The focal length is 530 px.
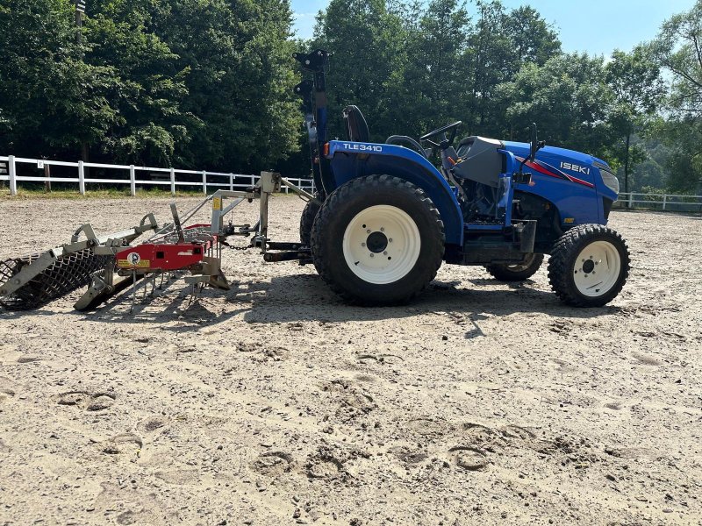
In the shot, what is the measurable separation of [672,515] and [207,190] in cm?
2296

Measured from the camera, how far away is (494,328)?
13.8 feet

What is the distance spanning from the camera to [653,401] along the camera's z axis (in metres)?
2.88

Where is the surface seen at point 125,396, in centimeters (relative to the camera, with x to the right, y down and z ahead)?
(-115, 68, 268)

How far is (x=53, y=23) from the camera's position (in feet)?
66.0

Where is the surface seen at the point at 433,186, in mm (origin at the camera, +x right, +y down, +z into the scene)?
(777, -727, 5012)

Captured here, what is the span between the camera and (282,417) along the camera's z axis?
2531 millimetres

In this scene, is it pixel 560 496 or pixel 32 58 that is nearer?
pixel 560 496

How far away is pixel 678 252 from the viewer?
976 centimetres

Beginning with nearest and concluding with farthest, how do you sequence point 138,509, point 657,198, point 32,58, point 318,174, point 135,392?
point 138,509 → point 135,392 → point 318,174 → point 32,58 → point 657,198

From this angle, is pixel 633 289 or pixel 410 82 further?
pixel 410 82

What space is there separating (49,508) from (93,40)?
26312 mm

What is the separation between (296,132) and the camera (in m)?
33.8

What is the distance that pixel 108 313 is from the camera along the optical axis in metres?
4.18

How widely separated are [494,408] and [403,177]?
2839 mm

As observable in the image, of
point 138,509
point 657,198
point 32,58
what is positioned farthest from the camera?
point 657,198

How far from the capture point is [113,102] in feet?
75.8

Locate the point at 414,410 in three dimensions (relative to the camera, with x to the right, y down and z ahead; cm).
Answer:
(32, 74, 265)

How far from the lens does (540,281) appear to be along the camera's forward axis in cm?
663

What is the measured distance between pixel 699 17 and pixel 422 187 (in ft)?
140

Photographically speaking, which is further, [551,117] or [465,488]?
[551,117]

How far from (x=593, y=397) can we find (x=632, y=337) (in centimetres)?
145

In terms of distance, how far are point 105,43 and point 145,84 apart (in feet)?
7.57
